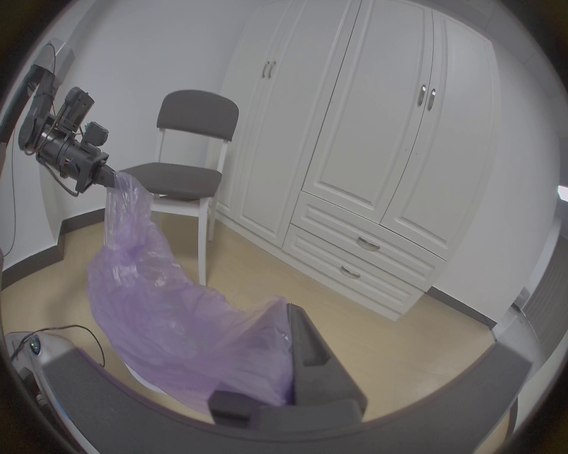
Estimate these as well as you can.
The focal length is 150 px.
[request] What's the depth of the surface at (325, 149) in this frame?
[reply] 0.638 meters
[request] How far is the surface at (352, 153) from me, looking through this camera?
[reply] 0.589 meters
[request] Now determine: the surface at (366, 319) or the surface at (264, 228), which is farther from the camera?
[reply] the surface at (264, 228)
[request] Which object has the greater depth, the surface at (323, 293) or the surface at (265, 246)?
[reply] the surface at (265, 246)
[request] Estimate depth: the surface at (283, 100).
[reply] 0.649 meters
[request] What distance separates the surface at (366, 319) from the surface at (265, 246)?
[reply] 0.729 meters
